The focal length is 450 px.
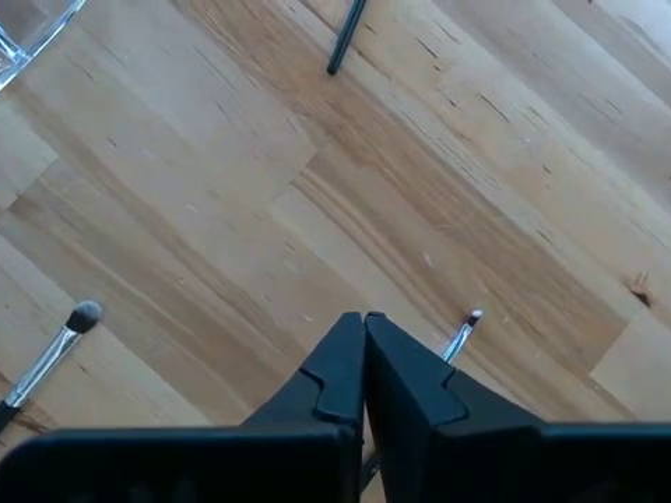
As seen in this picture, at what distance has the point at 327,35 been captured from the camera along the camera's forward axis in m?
0.22

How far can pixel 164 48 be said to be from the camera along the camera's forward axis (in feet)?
0.70

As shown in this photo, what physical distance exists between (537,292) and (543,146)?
73 millimetres

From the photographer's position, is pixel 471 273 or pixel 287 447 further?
pixel 471 273

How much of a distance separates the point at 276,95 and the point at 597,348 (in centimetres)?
19.8

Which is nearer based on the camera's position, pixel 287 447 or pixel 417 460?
pixel 287 447

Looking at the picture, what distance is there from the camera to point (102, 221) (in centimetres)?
20.4

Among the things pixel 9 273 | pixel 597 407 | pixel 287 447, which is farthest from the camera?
pixel 597 407

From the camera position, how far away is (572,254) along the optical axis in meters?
0.22

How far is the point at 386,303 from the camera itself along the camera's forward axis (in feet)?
0.70

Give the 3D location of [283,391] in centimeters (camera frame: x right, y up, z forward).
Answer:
(-0.8, -2.1, 6.7)

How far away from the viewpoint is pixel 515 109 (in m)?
0.23

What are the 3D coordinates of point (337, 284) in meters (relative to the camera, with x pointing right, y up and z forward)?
(0.001, -0.015, 0.212)

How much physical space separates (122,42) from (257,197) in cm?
9.8

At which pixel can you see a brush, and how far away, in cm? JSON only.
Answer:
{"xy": [462, 336], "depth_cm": 21.6}

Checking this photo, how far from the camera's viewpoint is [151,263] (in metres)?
0.20

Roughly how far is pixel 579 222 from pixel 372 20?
0.470 ft

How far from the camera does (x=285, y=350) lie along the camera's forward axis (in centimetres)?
20.8
